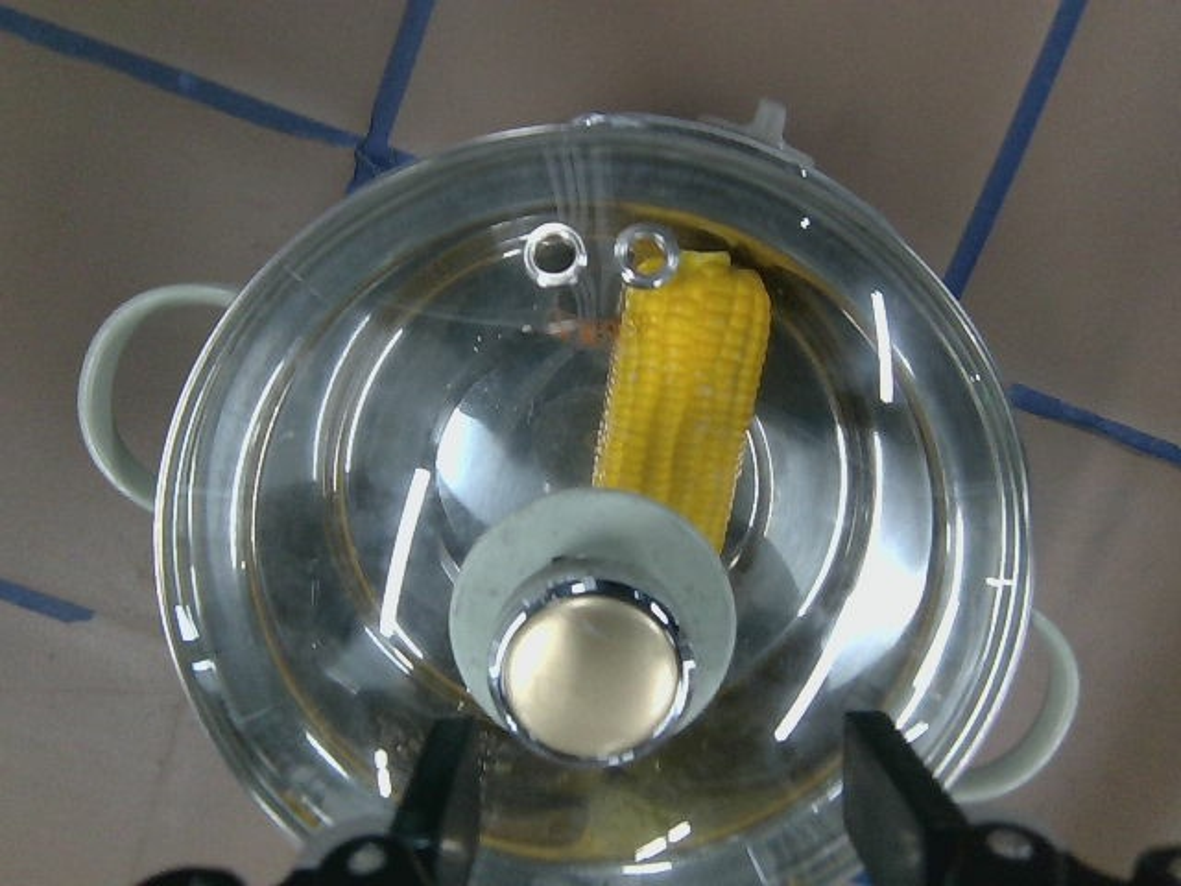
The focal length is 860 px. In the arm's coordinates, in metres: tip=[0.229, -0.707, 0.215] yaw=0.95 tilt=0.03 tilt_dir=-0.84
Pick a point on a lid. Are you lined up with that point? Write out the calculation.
Lid: at (399, 388)
Where the gripper would land: (651, 704)
Error right in the image ~ -0.082 m
Error up in the image ~ 0.058 m
Image right, in the arm's axes = (cos(yaw), sin(yaw)) = (cos(0.95), sin(0.95)) = (0.582, 0.813)
Image up, in the arm's axes = (-sin(yaw), cos(yaw)) = (-0.813, 0.582)
Move = error right * image right + error up * image up = -0.082 * (0.582, 0.813) + 0.058 * (-0.813, 0.582) = (-0.095, -0.033) m
Target = tip + move = (0.229, -0.707) + (-0.095, -0.033) = (0.134, -0.740) m
Length of the move = sqrt((-0.095)**2 + (-0.033)**2) = 0.101 m
Lined up (within 0.02 m)? 0.101 >= 0.02, so no
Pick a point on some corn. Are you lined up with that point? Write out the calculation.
Corn: at (691, 349)
Where the gripper would land: (651, 704)
Error right in the image ~ 0.018 m
Error up in the image ~ 0.071 m
Image right, in the arm's axes = (cos(yaw), sin(yaw)) = (cos(0.95), sin(0.95)) = (0.582, 0.813)
Image up, in the arm's axes = (-sin(yaw), cos(yaw)) = (-0.813, 0.582)
Move = error right * image right + error up * image up = 0.018 * (0.582, 0.813) + 0.071 * (-0.813, 0.582) = (-0.047, 0.056) m
Target = tip + move = (0.229, -0.707) + (-0.047, 0.056) = (0.182, -0.651) m
Length of the move = sqrt((-0.047)**2 + 0.056**2) = 0.073 m
Lined up (within 0.02 m)? 0.073 >= 0.02, so no
